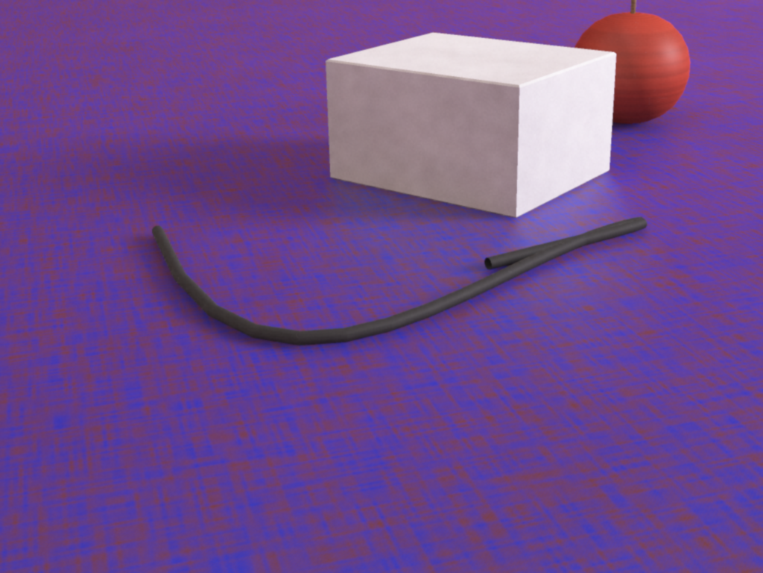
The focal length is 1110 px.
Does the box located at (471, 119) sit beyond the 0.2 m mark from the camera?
Yes
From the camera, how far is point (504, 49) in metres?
From where the picture was taken, point (504, 49) is about 0.497 m away.
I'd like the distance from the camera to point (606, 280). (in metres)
In this image, the depth of point (606, 280) is roughly 0.386 m.
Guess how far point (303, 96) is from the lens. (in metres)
From the viewpoint of this photo, point (303, 96) is 0.663 m away.
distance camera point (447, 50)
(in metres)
From the lens, point (447, 50) is about 0.498 m away.
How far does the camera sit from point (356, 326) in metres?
Point (356, 326) sits 0.345 m from the camera.
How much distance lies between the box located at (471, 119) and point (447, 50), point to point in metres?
Going straight from the box located at (471, 119) to point (447, 50) covers 0.065 m.
